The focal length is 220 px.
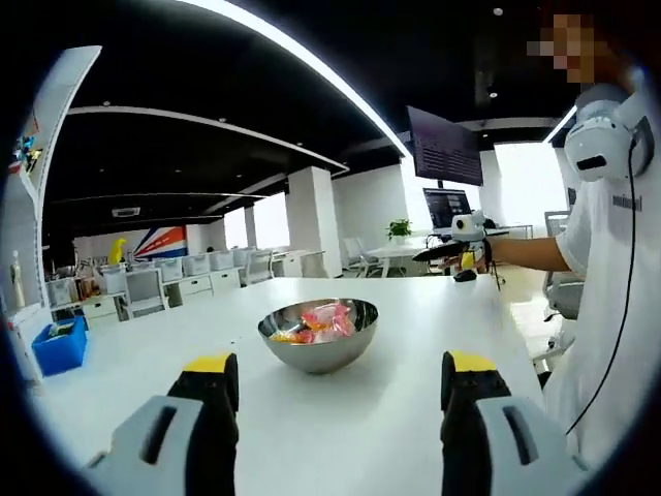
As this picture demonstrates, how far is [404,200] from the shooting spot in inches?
186.10

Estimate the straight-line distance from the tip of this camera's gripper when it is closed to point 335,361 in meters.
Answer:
0.175

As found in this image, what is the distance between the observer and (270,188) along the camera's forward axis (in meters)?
5.330

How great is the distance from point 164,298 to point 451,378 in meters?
2.379

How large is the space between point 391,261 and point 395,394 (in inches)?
100.75

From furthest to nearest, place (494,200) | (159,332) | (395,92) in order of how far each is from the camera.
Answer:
(494,200) → (395,92) → (159,332)

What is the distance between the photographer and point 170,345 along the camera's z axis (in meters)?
0.403

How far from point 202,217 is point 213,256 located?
4.539 m

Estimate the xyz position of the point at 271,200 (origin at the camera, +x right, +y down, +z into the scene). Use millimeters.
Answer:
(-1788, -1338, 5484)

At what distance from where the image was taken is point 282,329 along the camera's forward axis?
363mm

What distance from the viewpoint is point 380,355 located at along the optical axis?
0.349 m

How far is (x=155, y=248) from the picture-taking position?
17.472ft

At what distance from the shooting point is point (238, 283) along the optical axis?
2.420 metres

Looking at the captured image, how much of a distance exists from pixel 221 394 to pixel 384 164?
5.369 m

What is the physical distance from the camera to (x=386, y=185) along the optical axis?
490.5cm

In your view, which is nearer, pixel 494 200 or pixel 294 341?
pixel 294 341

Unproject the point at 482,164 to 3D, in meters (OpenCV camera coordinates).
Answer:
(3.067, -1.840, 3.614)

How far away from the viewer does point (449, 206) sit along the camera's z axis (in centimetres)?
103.4

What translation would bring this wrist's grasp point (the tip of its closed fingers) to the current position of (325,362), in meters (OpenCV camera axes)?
(-0.014, 0.098, 0.141)

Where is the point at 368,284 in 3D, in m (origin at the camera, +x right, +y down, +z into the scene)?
(0.124, 0.139, 0.901)

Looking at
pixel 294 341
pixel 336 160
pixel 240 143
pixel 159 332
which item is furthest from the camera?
pixel 336 160

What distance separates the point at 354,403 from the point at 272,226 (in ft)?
18.357

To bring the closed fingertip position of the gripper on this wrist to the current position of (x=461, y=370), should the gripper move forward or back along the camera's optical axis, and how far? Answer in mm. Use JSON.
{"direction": "back", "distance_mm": 48}

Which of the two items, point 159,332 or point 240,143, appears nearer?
point 159,332

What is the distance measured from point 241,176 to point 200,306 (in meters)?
4.275

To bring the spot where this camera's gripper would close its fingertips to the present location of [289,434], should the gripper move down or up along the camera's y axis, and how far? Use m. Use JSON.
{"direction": "down", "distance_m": 0.163}

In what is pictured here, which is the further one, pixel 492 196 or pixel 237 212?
pixel 237 212
